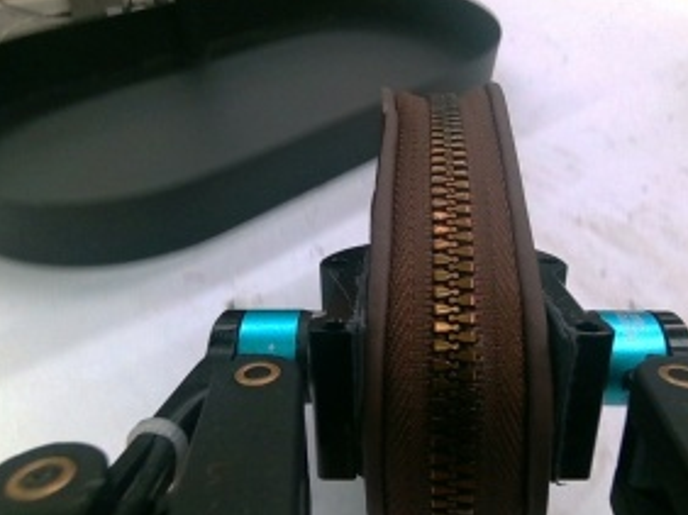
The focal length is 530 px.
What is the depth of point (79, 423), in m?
0.15
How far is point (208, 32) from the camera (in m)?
0.31
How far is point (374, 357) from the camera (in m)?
0.08
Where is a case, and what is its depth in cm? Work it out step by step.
Location: (455, 360)
Edges: (367, 330), (545, 330)
Apparent size = 545 - 367 = 178 px
Actual size ≈ 2.7 cm
Distance from the camera = focal length · actual size / apparent size = 530 · 2.7 / 178 = 8.0 cm
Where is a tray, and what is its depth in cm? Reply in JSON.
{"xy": [176, 140], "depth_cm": 25.3}
